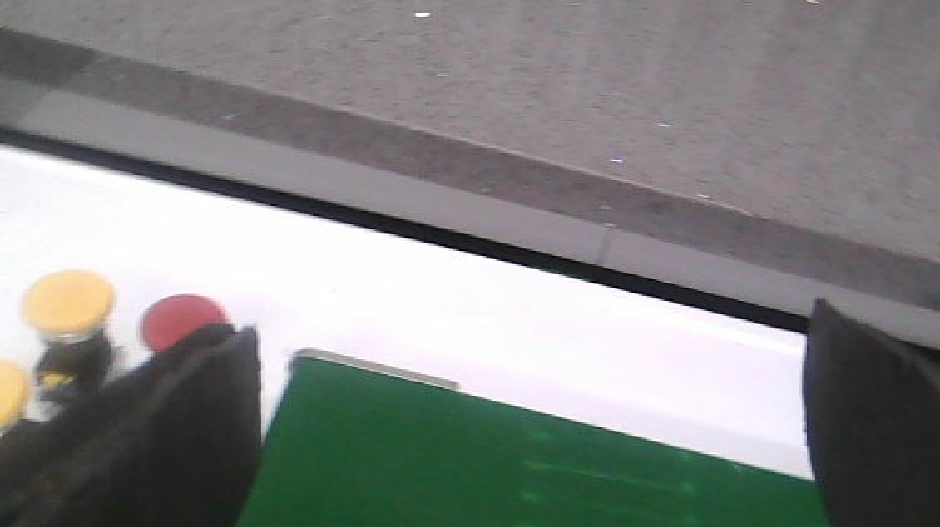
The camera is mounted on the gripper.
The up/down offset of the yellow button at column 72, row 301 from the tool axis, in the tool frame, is 0.11 metres down.
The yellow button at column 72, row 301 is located 0.34 metres from the end effector's fingertips.
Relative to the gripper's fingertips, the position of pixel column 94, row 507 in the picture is lower.
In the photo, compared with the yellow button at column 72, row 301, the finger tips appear lower.
